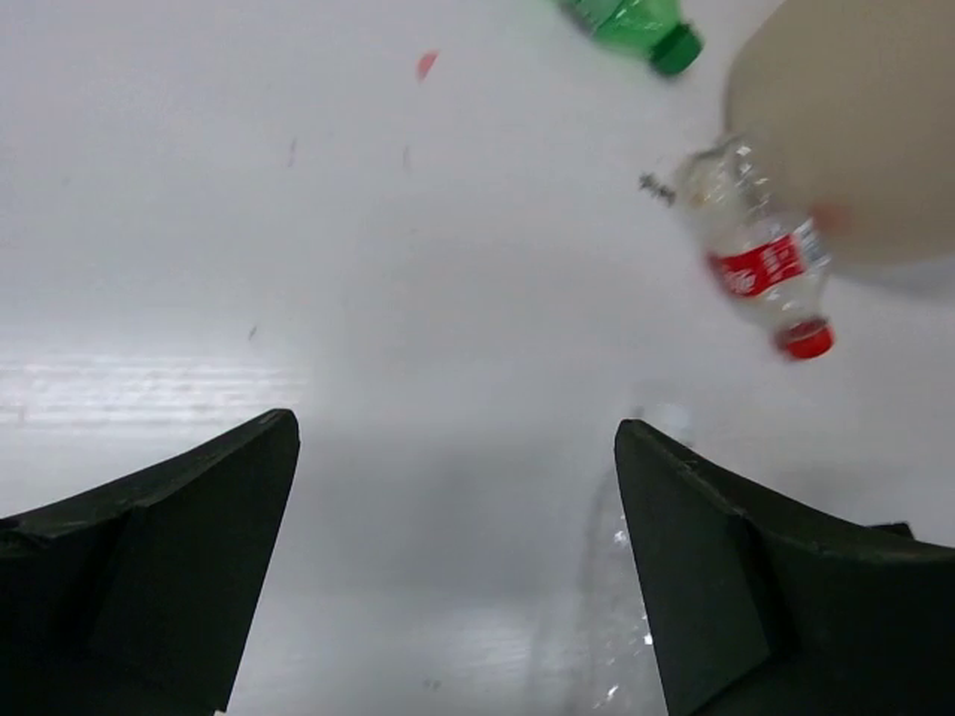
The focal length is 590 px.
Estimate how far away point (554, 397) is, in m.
0.355
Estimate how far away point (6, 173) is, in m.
0.277
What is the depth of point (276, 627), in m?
0.293
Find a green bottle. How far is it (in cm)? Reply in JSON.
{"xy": [648, 29], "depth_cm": 37.8}
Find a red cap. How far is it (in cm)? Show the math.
Position in the image: (803, 342)
Opposite edges: (799, 323), (812, 357)
Apparent span = sqrt((812 - 799)^2 + (357 - 323)^2) = 36 px
Real span: about 2.4 cm
Distance = focal length * real span / apparent span = 590 * 2.4 / 36 = 39.3 cm
